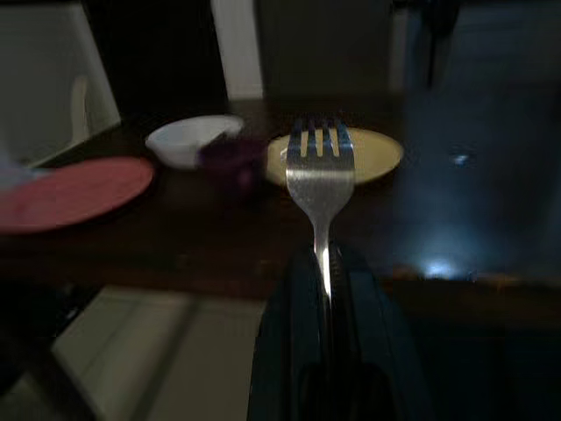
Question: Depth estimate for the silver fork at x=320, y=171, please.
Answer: 12.8 cm

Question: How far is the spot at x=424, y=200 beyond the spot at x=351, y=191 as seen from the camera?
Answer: 29.4 cm

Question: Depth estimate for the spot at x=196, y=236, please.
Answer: 41.0 cm

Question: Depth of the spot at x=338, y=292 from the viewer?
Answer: 8.4 cm

